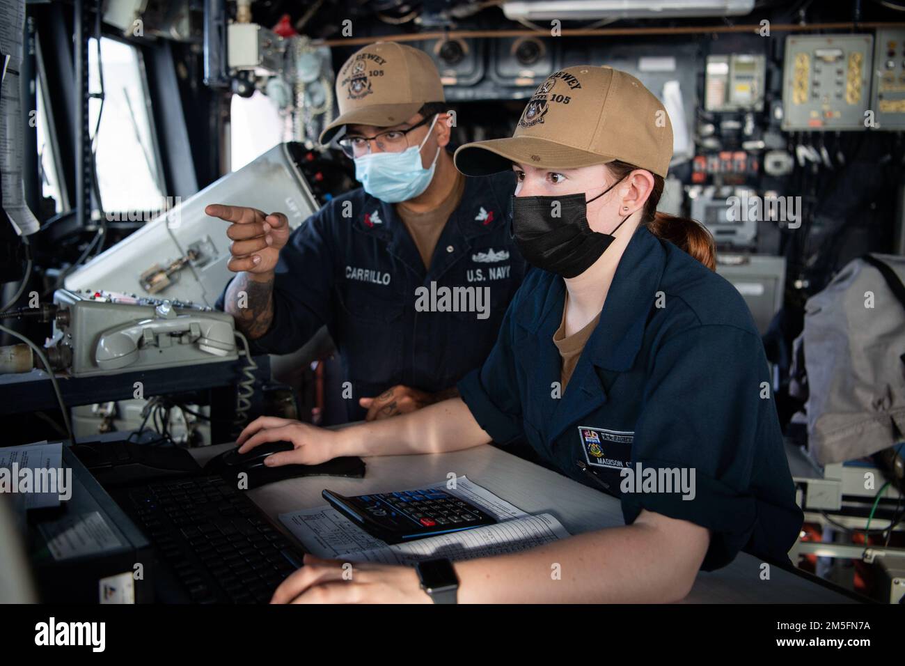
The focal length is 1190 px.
If you measured the calculator with a tape, what would you get along its longest side, in m?
The object referred to as the calculator is roughly 0.21 m long.
What does the printed form paper at (453,545) measure lengthwise, in m?
The length of the printed form paper at (453,545) is about 0.31 m.
Figure out the length of the gray telephone handset. In m, please.
Judging from the image, the gray telephone handset is about 0.21 m long.
how long is the thing, the tan baseball cap at (581,127)
In m, please.
The longest measurement of the tan baseball cap at (581,127) is around 0.26 m.
